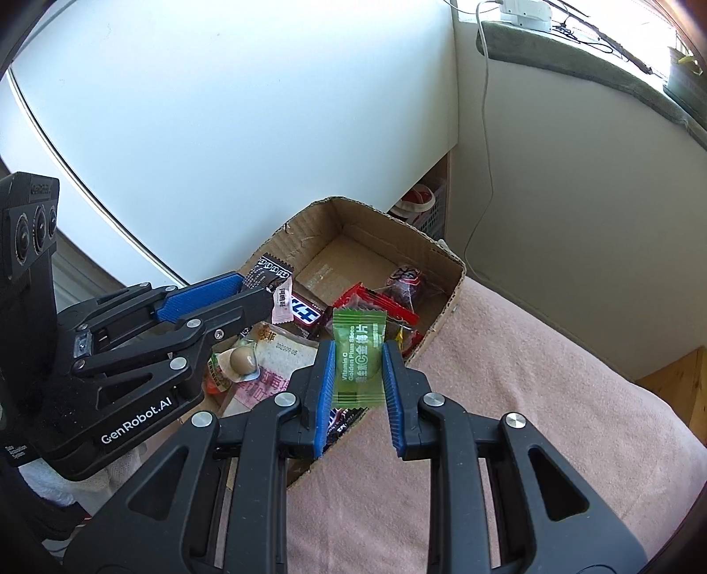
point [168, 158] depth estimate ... 18.3 cm
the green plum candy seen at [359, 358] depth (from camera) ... 12.1 cm
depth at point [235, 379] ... 21.1 cm
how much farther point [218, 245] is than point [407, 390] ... 19.0 cm
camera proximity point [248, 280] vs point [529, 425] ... Point [529, 425]
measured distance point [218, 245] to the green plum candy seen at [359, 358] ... 22.9 cm
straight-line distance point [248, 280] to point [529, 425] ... 15.3 cm
